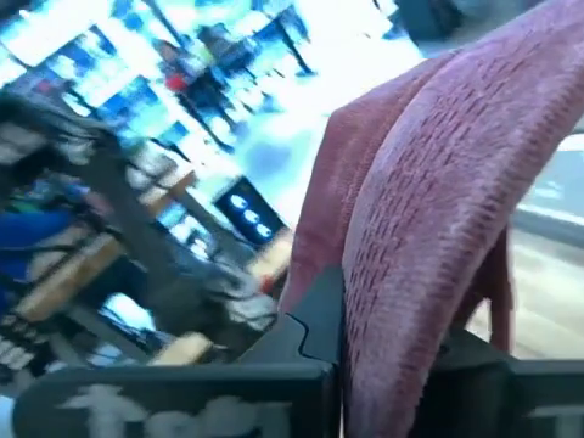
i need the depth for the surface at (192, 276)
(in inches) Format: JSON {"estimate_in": 22.5}
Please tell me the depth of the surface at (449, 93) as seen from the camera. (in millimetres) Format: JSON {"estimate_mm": 86}
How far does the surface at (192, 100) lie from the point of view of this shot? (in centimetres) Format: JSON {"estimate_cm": 419.0}
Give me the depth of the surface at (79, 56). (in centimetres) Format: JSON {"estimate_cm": 374.4}
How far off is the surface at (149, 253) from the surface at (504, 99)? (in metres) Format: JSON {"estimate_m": 0.547}
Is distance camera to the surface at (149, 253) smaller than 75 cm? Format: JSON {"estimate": true}
